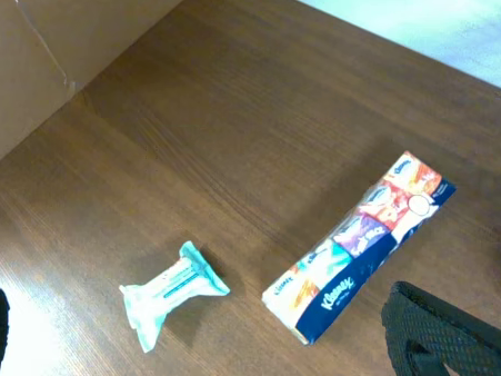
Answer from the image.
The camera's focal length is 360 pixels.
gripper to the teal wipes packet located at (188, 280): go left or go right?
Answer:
The answer is left.
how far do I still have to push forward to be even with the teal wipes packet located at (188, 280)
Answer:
Close to 26.6 cm.
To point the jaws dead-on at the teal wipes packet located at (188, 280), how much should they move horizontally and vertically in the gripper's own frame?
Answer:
You'd move 2.6 cm to the left and 23.3 cm down.
